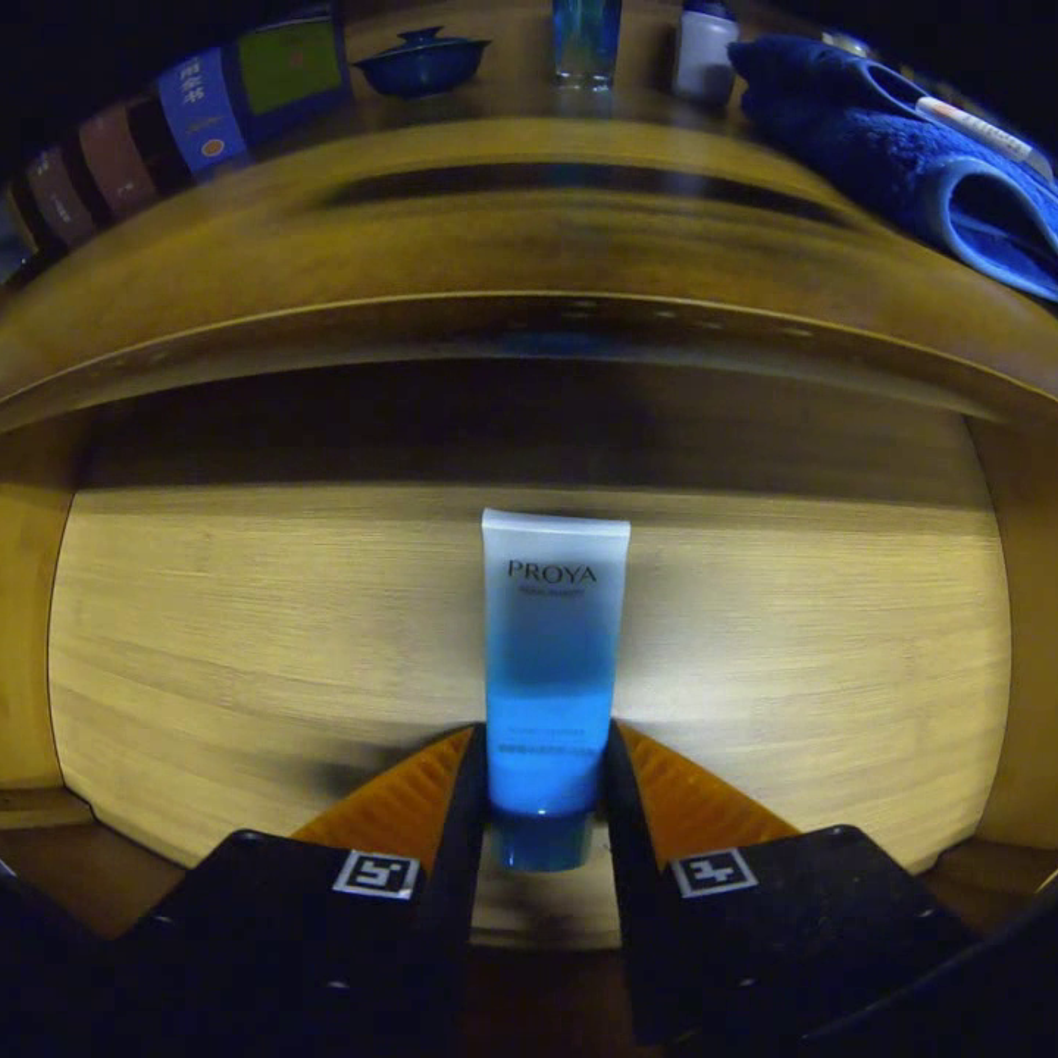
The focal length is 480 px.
7.5 centimeters wide hole, the tube seen at (550, 661) pass or not yes
I need to know which of the open drawer seen at (259, 632) and the tube seen at (550, 661) is farther from the camera. Reply in plain English. The open drawer.
